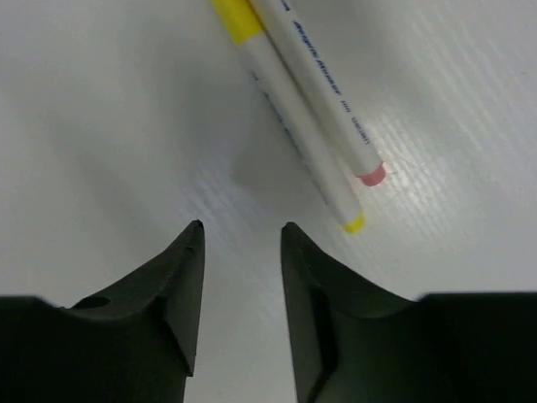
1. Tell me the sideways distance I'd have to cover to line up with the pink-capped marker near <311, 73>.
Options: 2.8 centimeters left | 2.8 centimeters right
2.8 centimeters right
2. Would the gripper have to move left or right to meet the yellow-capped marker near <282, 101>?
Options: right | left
right
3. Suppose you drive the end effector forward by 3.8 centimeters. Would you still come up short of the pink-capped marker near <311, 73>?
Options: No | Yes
Yes
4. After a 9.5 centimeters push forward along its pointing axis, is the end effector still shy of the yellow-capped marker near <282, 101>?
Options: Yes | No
No
